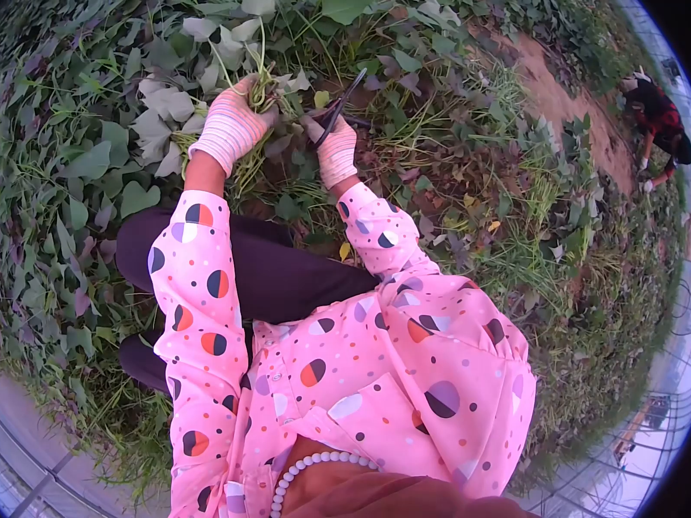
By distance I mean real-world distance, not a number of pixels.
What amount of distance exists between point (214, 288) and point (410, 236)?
30.9cm

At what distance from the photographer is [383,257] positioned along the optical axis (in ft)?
1.406

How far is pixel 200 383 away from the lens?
0.224m

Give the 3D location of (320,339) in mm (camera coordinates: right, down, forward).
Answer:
(-27, 90, 285)

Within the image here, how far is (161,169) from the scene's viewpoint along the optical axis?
410mm

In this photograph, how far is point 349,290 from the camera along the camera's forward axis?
450 mm

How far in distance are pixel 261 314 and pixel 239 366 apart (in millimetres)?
193

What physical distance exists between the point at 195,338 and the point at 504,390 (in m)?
0.293

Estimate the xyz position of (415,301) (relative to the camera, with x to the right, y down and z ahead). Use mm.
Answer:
(73, 43, 265)

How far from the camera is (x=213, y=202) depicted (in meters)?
0.258

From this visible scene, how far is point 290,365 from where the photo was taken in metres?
0.271

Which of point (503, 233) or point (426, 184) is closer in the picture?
point (426, 184)

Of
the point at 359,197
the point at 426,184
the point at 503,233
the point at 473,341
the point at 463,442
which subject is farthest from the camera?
the point at 503,233

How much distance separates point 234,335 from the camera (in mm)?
282

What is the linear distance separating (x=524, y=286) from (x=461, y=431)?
3.140 feet

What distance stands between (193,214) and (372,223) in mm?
272

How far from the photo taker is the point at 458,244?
2.104 ft

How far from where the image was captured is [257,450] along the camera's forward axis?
18.8 centimetres

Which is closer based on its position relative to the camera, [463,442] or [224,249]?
[463,442]

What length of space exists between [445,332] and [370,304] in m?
0.092

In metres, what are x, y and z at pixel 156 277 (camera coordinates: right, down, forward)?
(-0.210, 0.021, 0.242)

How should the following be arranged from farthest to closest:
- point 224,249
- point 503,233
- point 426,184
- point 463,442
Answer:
point 503,233 → point 426,184 → point 224,249 → point 463,442
